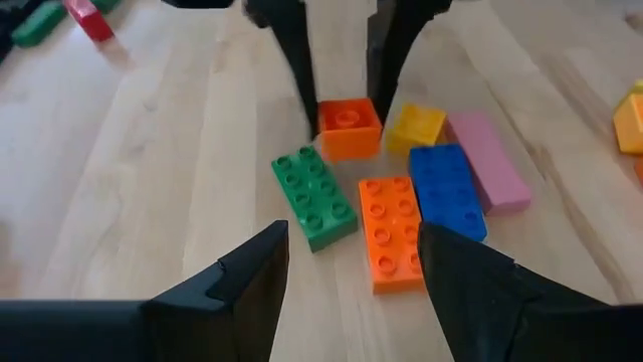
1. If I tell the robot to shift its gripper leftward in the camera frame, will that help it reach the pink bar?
no
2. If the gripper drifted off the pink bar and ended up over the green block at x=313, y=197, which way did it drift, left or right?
left
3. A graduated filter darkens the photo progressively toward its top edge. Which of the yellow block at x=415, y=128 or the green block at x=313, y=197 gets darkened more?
the yellow block
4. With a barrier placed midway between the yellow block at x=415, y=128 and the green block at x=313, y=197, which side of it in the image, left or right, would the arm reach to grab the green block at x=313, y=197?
left
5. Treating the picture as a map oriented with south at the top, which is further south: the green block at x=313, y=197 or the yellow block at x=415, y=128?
the yellow block
